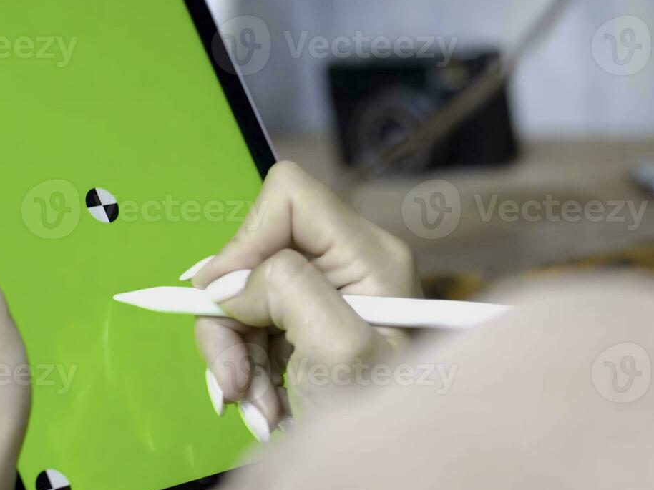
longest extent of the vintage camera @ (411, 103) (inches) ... 4.8
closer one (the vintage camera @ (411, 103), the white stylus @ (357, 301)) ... white stylus
